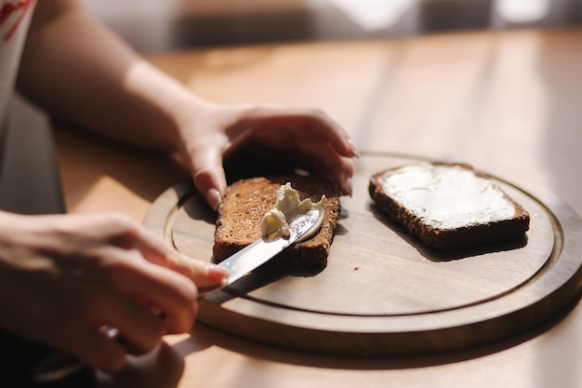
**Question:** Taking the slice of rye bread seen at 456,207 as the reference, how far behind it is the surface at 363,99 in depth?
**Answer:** 27.4 cm.

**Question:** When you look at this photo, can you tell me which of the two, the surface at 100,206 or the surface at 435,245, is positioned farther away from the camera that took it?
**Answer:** The surface at 100,206.

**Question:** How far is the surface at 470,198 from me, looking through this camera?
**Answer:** 70.4 cm.

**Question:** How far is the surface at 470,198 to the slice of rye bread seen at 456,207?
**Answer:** 1.8 cm.

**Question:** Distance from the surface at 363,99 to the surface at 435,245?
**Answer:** 32.3 cm.

